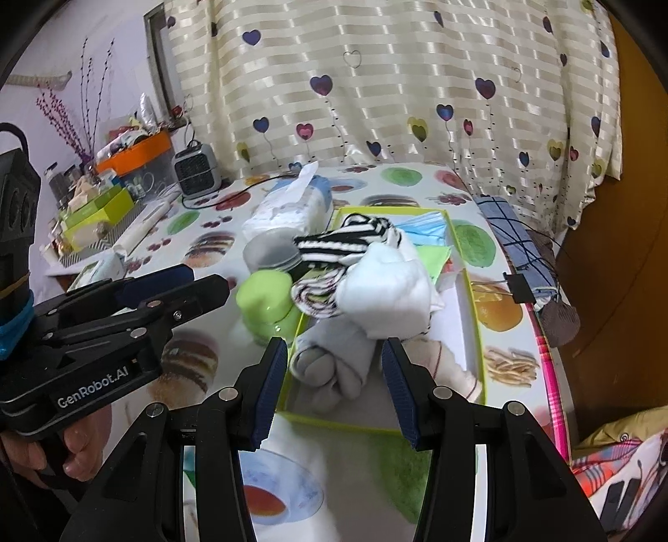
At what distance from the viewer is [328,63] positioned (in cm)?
48.2

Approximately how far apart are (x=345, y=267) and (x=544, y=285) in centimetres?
54.8

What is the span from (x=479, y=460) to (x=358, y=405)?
10.9cm

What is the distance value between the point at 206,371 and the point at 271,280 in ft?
0.387

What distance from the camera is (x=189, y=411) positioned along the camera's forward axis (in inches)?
2.63

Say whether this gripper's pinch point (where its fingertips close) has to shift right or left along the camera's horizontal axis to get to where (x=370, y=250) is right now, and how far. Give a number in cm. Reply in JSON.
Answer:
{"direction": "right", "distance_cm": 2.4}

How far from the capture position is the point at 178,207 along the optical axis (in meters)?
0.561

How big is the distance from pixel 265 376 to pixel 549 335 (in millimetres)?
714

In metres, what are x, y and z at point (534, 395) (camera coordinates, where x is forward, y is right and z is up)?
(0.156, 0.178, -0.102)

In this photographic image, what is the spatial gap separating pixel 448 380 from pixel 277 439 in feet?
0.449

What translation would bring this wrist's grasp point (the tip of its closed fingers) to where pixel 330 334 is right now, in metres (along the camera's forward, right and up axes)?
(0.054, -0.003, -0.003)

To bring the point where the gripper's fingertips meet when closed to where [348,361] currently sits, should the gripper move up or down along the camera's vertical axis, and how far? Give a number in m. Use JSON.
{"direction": "down", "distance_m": 0.019}

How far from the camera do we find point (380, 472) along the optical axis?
0.145 metres

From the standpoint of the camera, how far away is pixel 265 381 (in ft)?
0.274

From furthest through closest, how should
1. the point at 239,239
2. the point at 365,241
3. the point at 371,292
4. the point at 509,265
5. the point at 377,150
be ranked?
the point at 377,150 → the point at 239,239 → the point at 509,265 → the point at 365,241 → the point at 371,292

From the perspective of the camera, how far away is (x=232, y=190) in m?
0.567

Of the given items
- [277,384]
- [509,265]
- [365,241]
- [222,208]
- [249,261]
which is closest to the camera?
[277,384]

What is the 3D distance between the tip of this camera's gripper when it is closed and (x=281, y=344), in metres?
0.033

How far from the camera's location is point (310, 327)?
0.720 feet

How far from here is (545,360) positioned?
17.7cm

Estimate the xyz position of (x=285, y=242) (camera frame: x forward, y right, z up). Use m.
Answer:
(0.260, -0.048, 0.038)

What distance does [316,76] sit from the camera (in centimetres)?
52.8

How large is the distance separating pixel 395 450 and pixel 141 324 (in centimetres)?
18.1

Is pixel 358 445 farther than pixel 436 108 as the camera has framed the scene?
No

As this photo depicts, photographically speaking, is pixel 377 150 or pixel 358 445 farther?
pixel 377 150

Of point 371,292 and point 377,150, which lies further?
point 377,150

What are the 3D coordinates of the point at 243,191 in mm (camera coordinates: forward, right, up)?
(542, -204, 203)
